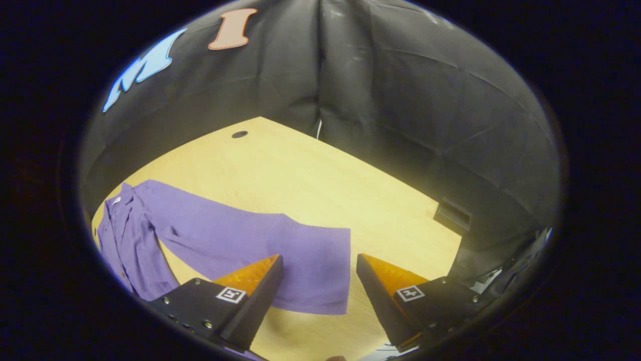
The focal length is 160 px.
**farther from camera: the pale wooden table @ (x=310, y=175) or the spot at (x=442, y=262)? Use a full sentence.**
Looking at the pale wooden table @ (x=310, y=175) and the spot at (x=442, y=262), the one further back is the pale wooden table @ (x=310, y=175).

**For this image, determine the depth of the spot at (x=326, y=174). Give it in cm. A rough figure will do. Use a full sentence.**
Judging by eye, the spot at (x=326, y=174) is 30 centimetres from the camera.

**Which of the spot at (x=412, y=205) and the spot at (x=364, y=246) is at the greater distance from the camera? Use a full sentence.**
Of the two, the spot at (x=412, y=205) and the spot at (x=364, y=246), the farther is the spot at (x=412, y=205).

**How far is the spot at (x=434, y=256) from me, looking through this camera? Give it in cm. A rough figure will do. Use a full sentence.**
The z-distance from the camera to the spot at (x=434, y=256) is 18 centimetres.

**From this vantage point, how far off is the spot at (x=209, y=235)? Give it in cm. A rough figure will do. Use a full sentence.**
Along the camera's viewing axis, the spot at (x=209, y=235) is 18 centimetres out.

